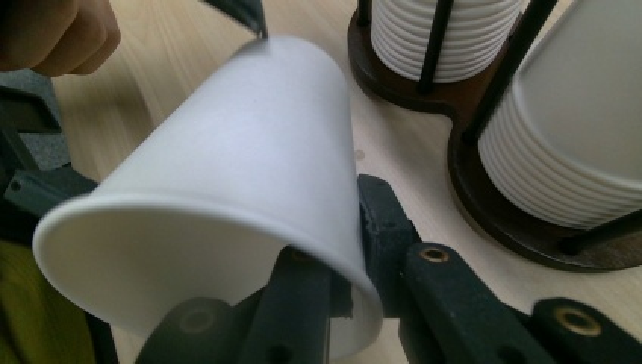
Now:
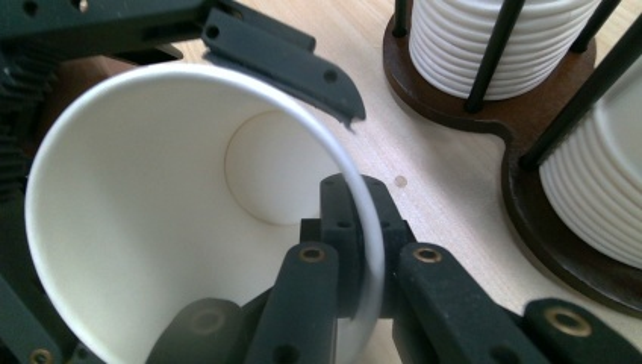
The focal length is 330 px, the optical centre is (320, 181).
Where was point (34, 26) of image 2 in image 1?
moved
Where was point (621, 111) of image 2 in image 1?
[531, 85]
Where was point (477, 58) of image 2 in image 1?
[424, 42]
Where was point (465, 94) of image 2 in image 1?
[417, 77]
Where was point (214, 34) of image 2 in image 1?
moved
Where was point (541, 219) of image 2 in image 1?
[477, 185]
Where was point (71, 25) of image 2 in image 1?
moved
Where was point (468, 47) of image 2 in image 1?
[416, 33]
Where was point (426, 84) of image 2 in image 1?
[384, 67]
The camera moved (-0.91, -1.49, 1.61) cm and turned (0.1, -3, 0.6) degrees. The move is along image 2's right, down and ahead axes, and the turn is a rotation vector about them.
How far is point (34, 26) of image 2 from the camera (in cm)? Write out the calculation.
Match in image 1: it moved, so can't triangulate
Depth by eye ≈ 7.3 cm
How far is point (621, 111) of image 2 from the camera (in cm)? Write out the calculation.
Match in image 1: (531, 85)
Lens distortion: small
Without the rotation = (531, 85) rotated by (-0.1, 3, -0.6) degrees = (555, 80)
Disparity in x = 555 - 621 = -66 px
Pixels from centre = 555 - 320 = 235 px
Depth = (focal length * move right - pixels from centre * move ahead) / disparity = (330 * (-0.91) - 235 * 1.61) / (-66) = (-300.3 - 378.35) / (-66) = -678.65 / (-66) = 10.3 cm
